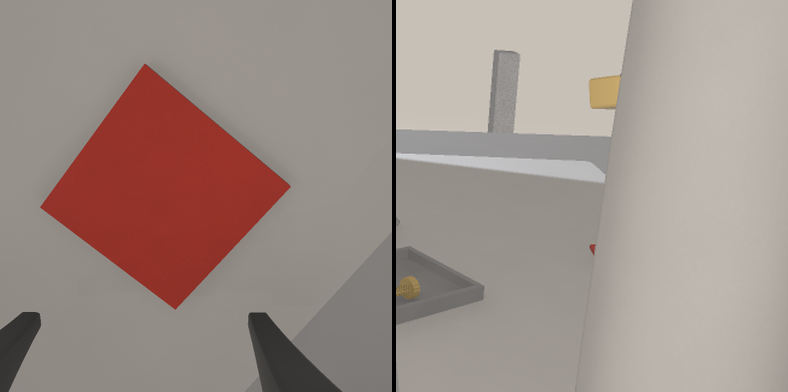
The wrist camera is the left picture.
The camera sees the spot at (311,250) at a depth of 12 centimetres.
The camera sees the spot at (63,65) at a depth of 11 centimetres.
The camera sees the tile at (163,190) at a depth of 11 centimetres.
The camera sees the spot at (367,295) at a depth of 13 centimetres.
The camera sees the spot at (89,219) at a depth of 12 centimetres.
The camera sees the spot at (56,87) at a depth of 11 centimetres.
